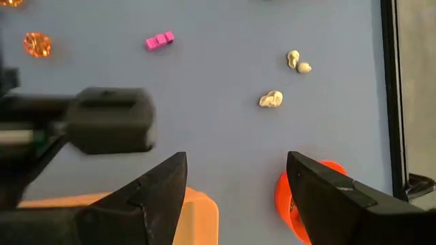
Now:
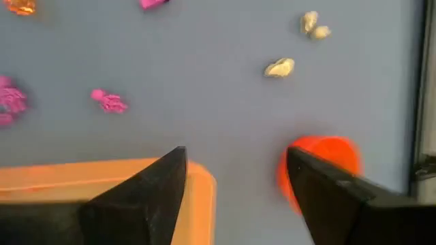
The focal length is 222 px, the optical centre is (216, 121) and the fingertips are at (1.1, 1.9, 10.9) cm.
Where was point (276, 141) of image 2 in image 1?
[271, 168]
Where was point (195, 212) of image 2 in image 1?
[199, 241]
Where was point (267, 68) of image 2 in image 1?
[260, 99]
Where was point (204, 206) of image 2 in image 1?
[209, 234]
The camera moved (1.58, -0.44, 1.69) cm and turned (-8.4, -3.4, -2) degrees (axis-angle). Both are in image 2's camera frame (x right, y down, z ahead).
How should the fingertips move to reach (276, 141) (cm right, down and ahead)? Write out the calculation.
Match in image 1: (271, 168)
Lens distortion: small
Without the rotation = (271, 168) rotated by (8.4, 3.4, 2) degrees = (283, 137)
Shift in x = 283 - 276 = 7 px, too small to triangulate
Depth ≈ 30.6 cm
Right of the camera = (x - centre x) * depth / focal length = (276 - 216) * 30.6 / 222 = 8.3 cm
Down from the camera = (y - centre y) * depth / focal length = (141 - 121) * 30.6 / 222 = 2.8 cm
From the fingertips = (right, down, depth) - fingertips = (8.3, 2.8, 30.6) - (1.1, 1.9, 10.9) = (7.2, 0.9, 19.7) cm
Would closing now pinch that exact spot? no
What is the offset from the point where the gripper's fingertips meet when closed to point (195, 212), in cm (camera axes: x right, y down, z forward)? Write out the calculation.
Match in image 1: (199, 241)
Lens distortion: small
Without the rotation = (199, 241) rotated by (8.4, 3.4, 2) degrees = (210, 201)
Shift in x = 210 - 195 = 15 px
Pixels from centre = 210 - 216 = -6 px
Depth = (focal length * move right - pixels from centre * move ahead) / shift = (222 * 1.58 - (-6) * 1.69) / 15 = (350.76 - (-10.14)) / 15 = 360.9 / 15 = 24.1 cm
Right of the camera = (x - centre x) * depth / focal length = (195 - 216) * 24.1 / 222 = -2.3 cm
Down from the camera = (y - centre y) * depth / focal length = (212 - 121) * 24.1 / 222 = 9.9 cm
From the fingertips = (right, down, depth) - fingertips = (-2.3, 9.9, 24.1) - (1.1, 1.9, 10.9) = (-3.4, 8.0, 13.2) cm
Would closing now pinch that exact spot? no
